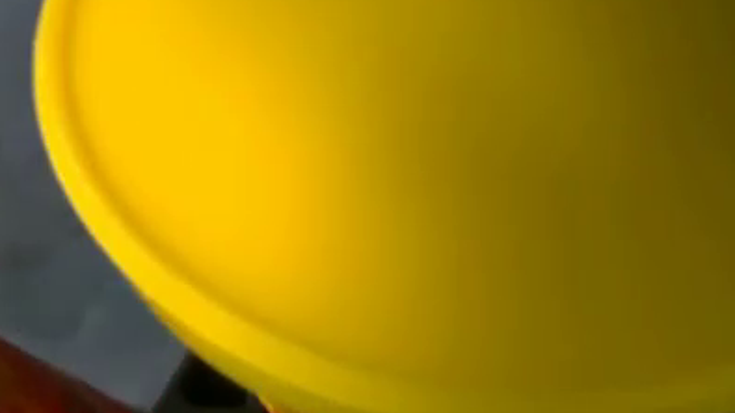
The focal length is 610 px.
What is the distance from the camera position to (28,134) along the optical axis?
33.6cm

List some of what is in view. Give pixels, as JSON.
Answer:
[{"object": "yellow lid", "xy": [507, 155]}]

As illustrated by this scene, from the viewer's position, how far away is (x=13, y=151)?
0.33 meters

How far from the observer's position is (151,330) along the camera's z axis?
0.877 ft

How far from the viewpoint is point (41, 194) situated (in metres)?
0.31

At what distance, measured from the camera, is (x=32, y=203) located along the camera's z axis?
1.019ft
